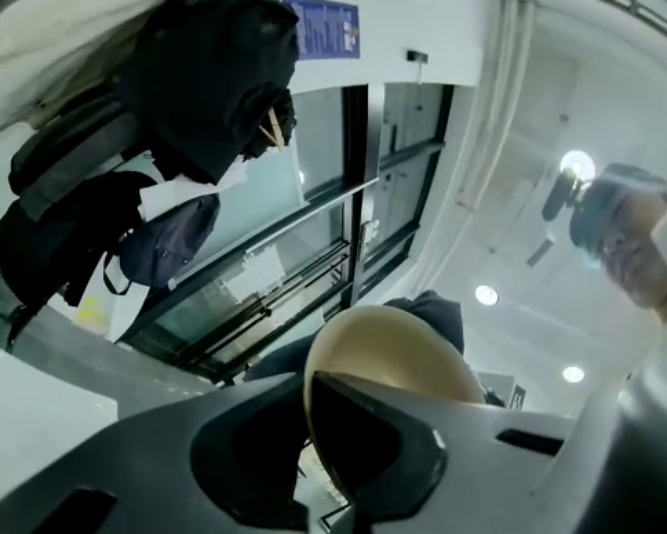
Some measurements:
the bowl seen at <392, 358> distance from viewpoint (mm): 135
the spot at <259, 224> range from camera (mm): 1513
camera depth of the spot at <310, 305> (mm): 2863
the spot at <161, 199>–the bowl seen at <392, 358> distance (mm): 613
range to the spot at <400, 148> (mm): 2314
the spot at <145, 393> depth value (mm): 1000
